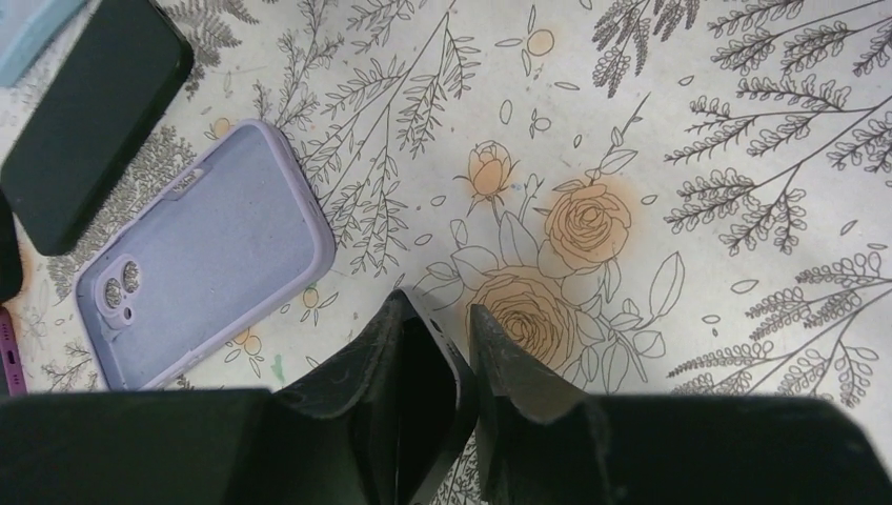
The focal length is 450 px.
### Measured from the gripper fingertips, where does the phone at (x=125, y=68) sit? Use centimetres and the camera axes x right, y down, z forward, and give x, y, z.
(-16.1, -11.4, 7.7)

